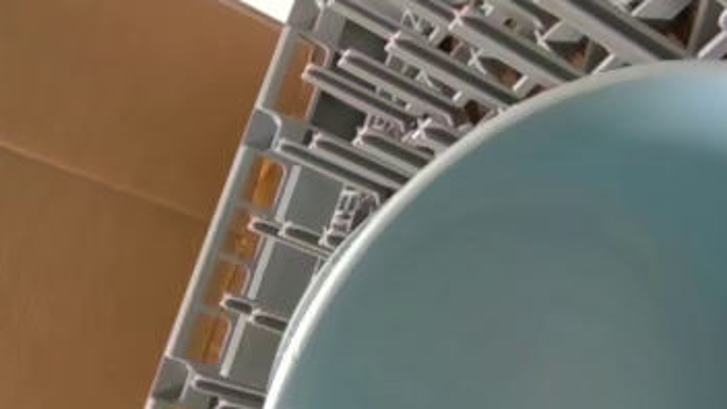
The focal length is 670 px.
Pixel column 329, row 174 and pixel column 56, row 331: distance in m?
=> approx 0.330 m
Pixel column 529, row 281 and pixel column 5, row 222: distance in m?
=> approx 0.565 m
Pixel column 302, row 197 and pixel column 521, row 213: distance in m?
=> approx 0.362 m
Identify the one closer to the camera: pixel column 529, row 281 or pixel column 302, row 197.
=> pixel column 529, row 281
Say the depth of pixel column 5, row 222. (Unit: m)
=> That's 0.574 m.
Give me the range from the camera to pixel column 364, row 122. (Unit: m)
=> That's 0.516 m.
Find the depth of pixel column 329, row 174. (Unit: m)
=> 0.475 m, roughly.
